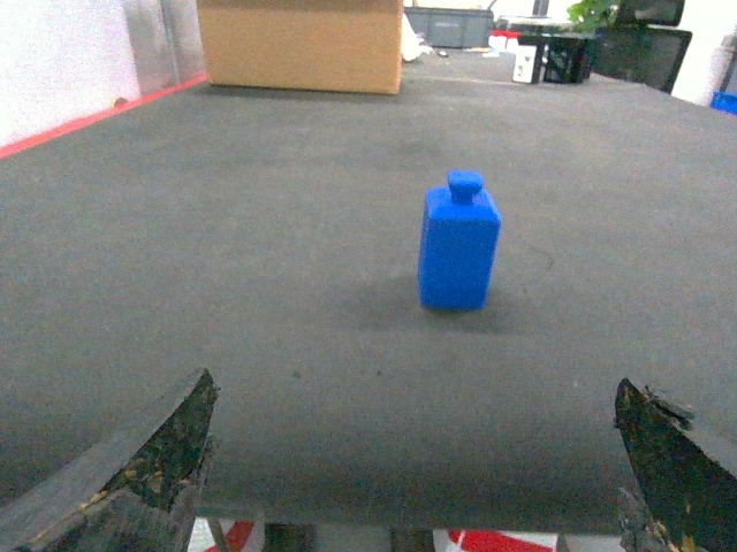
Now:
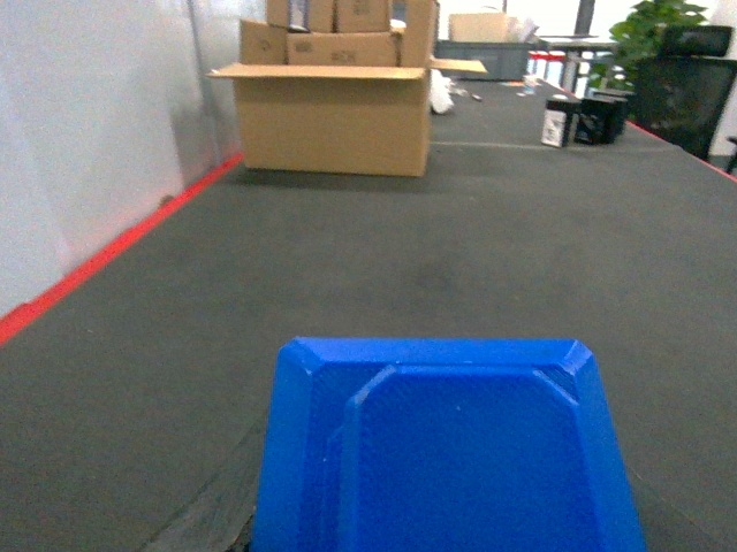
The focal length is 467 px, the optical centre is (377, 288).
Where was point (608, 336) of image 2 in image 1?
[605, 186]
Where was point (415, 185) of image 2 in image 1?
[390, 100]
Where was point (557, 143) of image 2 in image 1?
[529, 79]
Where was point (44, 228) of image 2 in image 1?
out of view
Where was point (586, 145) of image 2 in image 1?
[556, 83]
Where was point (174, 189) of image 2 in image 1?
[129, 94]
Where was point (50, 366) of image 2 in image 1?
out of view
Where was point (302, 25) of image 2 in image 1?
out of view
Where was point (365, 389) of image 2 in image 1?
moved
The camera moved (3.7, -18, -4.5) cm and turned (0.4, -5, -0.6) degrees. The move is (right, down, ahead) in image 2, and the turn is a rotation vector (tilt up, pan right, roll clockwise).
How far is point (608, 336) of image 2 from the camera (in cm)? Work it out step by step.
Same point in image 1: (605, 186)
Lens distortion: small
Corrected for the turn = (605, 186) rotated by (-0.4, 5, 0.6) degrees = (659, 187)
Disparity in y = 187 - 336 = -149 px
Pixels from centre = 187 - 288 = -101 px
Depth = (focal length · move down - pixels from centre · move ahead) / disparity = (467 · (-18) - (-101) · (-4.5)) / (-149) = (-8406 - 454.5) / (-149) = -8860.5 / (-149) = 59.5 cm
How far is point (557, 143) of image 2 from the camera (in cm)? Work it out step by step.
Same point in image 1: (529, 79)
Lens distortion: small
Corrected for the turn = (529, 79) rotated by (-0.4, 5, 0.6) degrees = (577, 78)
Disparity in y = 78 - 143 = -65 px
Pixels from centre = 78 - 288 = -210 px
Depth = (focal length · move down - pixels from centre · move ahead) / disparity = (467 · (-18) - (-210) · (-4.5)) / (-65) = (-8406 - 945) / (-65) = -9351 / (-65) = 143.9 cm
